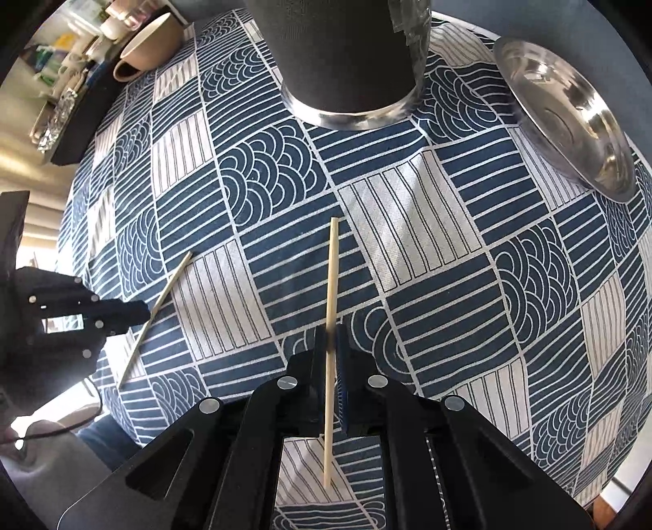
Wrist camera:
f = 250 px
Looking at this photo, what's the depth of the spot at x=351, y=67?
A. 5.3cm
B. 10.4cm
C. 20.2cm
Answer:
B
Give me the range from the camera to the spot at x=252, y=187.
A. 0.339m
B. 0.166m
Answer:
B
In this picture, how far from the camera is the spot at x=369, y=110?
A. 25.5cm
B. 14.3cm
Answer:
B
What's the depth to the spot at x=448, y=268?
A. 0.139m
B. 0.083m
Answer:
A
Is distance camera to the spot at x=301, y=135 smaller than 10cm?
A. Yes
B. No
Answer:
B
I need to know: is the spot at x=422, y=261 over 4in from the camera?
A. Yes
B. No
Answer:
A
